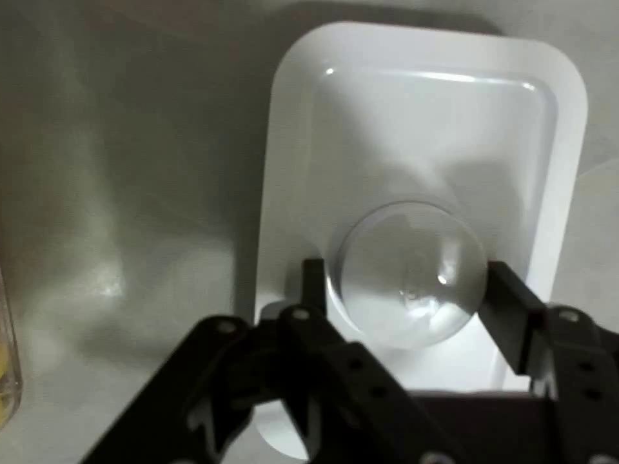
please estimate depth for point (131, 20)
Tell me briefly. It's roughly 0.175 m from the lens.
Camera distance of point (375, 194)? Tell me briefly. 0.165 m.
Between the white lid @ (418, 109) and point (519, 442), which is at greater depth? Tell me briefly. The white lid @ (418, 109) is more distant.
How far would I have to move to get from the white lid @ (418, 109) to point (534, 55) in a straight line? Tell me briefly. About 0.040 m.
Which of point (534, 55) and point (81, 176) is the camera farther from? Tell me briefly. Point (81, 176) is further away.
